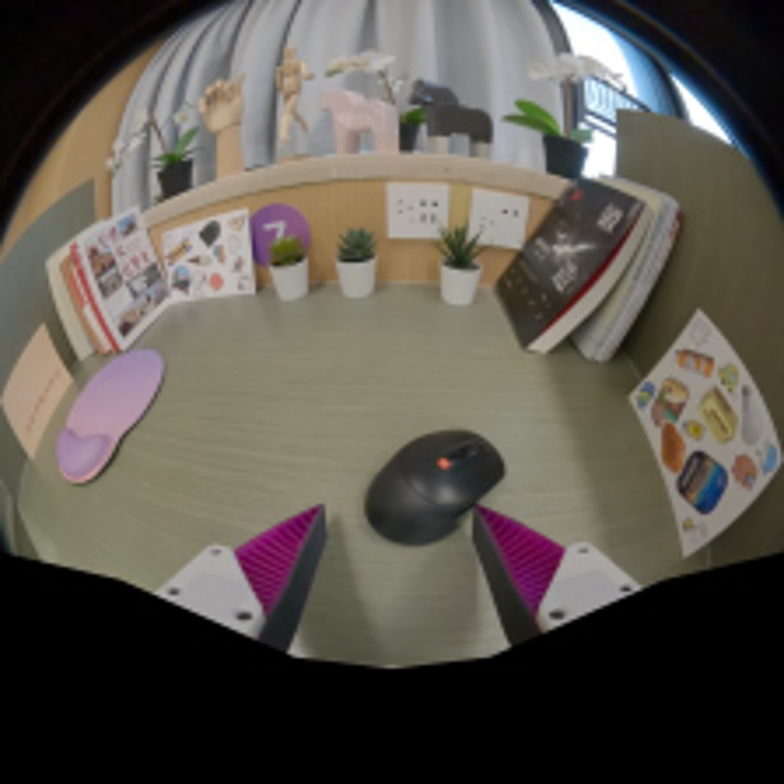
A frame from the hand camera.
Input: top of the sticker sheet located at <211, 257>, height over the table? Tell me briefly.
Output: Its top is 13.2 cm up.
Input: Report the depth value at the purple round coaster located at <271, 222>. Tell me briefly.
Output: Close to 40.1 cm.
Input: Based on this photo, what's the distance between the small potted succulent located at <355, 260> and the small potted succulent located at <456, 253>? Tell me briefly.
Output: It comes to 14.3 cm.
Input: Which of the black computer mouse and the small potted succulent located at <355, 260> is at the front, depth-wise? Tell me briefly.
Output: The black computer mouse is in front.
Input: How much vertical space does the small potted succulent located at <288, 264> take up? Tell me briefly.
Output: It's 8.8 cm tall.
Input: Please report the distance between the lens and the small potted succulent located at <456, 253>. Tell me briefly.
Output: Maybe 38.3 cm.
